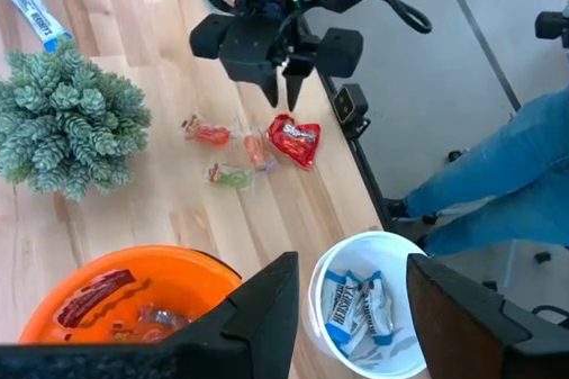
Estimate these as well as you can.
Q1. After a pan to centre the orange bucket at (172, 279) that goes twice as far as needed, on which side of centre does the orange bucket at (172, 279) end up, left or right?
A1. right

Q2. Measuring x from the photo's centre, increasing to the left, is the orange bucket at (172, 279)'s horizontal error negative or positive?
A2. positive

